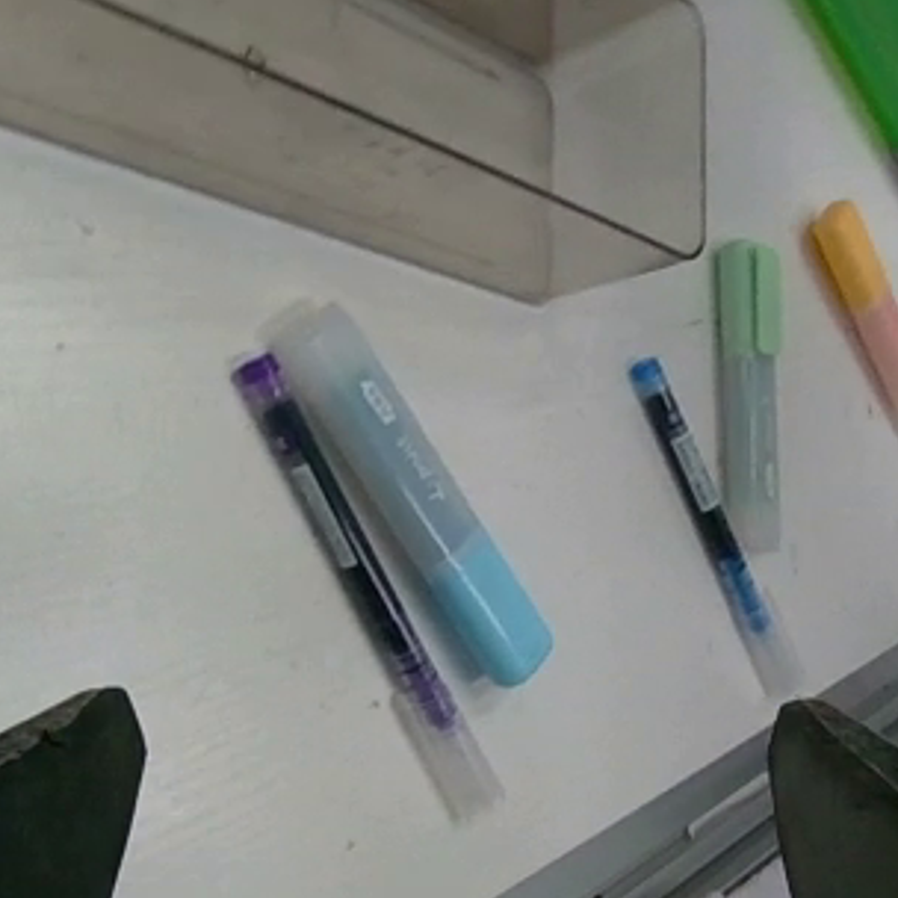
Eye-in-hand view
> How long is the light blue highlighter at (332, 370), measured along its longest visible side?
11.9cm
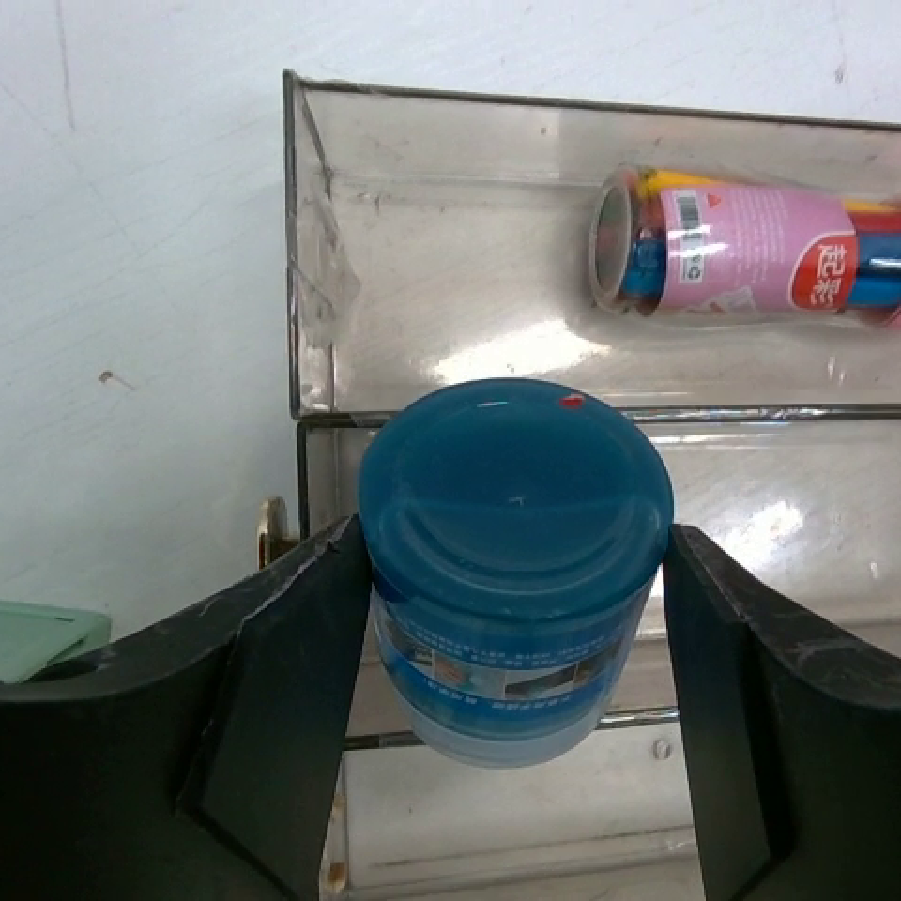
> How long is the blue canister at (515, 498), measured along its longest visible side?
8.3cm
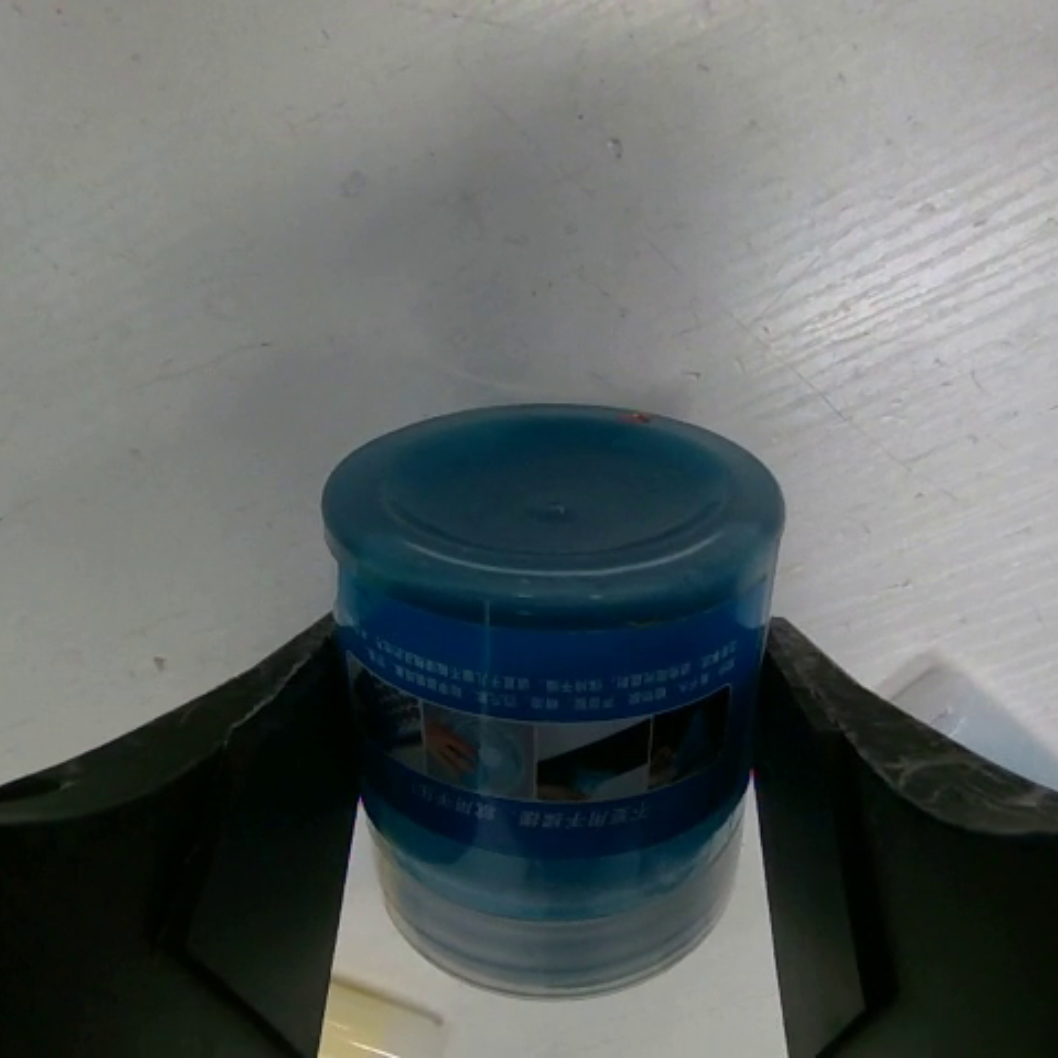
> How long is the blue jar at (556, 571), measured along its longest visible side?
8.9cm
